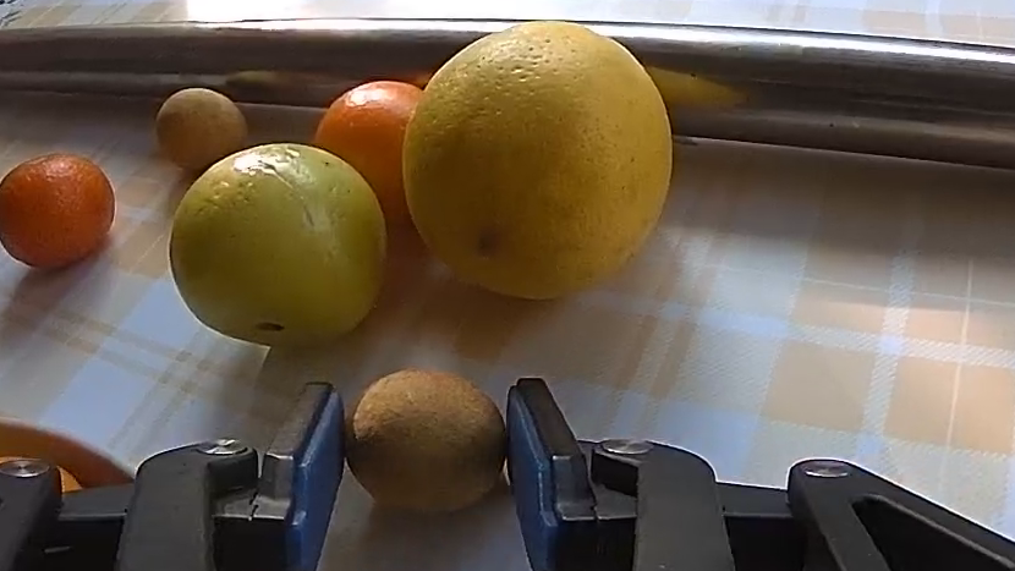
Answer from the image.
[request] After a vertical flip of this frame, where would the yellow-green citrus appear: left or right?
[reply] left
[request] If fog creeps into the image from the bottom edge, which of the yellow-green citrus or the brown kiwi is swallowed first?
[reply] the brown kiwi
